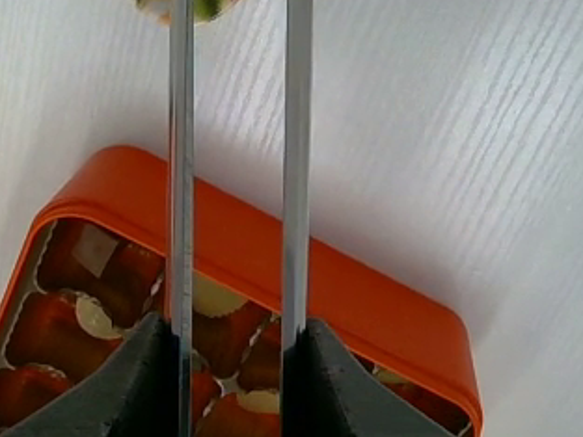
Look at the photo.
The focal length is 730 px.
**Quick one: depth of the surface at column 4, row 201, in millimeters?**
311

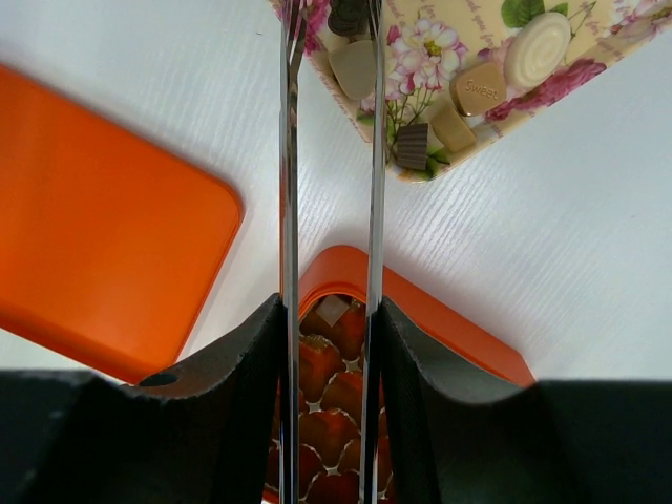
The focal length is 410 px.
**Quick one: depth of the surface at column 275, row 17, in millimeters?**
222

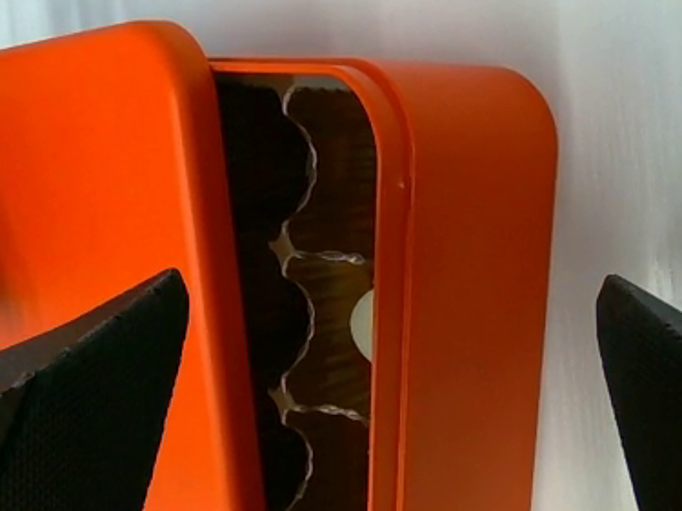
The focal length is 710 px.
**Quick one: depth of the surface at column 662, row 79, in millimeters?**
149

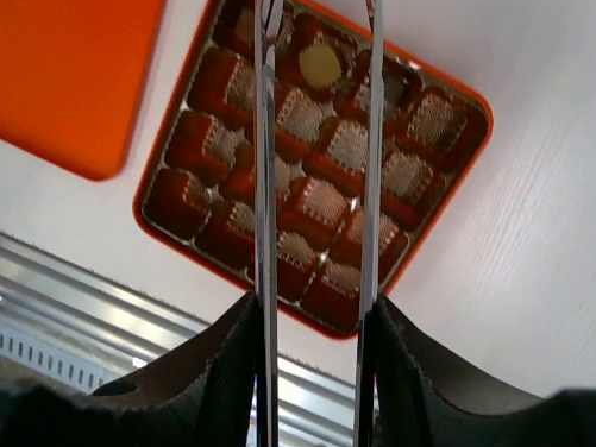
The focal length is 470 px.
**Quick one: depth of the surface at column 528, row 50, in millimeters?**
291

